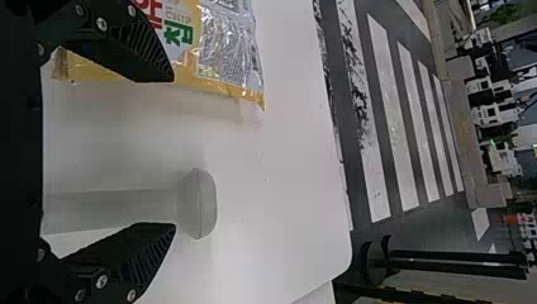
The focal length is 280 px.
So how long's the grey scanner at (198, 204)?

2.6 inches.

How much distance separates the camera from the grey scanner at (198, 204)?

9.8 inches, roughly.

